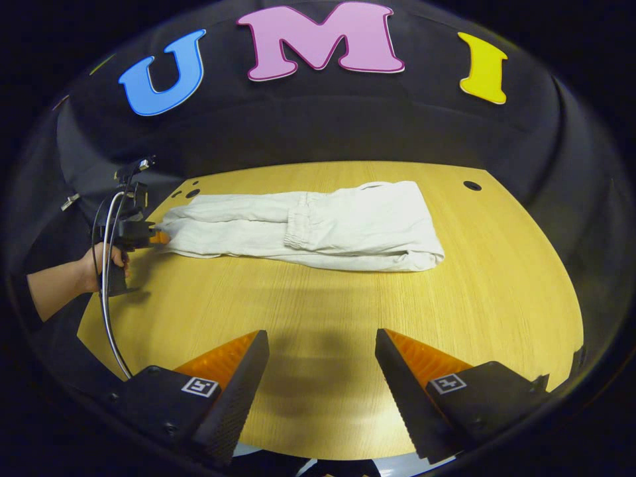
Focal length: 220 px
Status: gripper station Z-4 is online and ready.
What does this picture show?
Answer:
A pale, folded garment lies on a wooden table between two gripper jaws in the foreground and a hand holding another gripper device at the left, with colourful letters U, M and I on a dark backdrop behind.
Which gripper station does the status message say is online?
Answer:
The status message says station Z-4 is online.
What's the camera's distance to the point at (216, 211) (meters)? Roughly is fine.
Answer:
0.46
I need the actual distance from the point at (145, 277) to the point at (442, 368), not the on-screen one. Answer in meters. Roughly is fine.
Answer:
0.54
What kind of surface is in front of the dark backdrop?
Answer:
It is a light wooden tabletop.
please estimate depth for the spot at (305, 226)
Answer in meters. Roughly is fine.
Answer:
0.38
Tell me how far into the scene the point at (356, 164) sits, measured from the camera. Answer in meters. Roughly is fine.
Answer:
0.60
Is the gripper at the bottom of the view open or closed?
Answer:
The gripper is open.
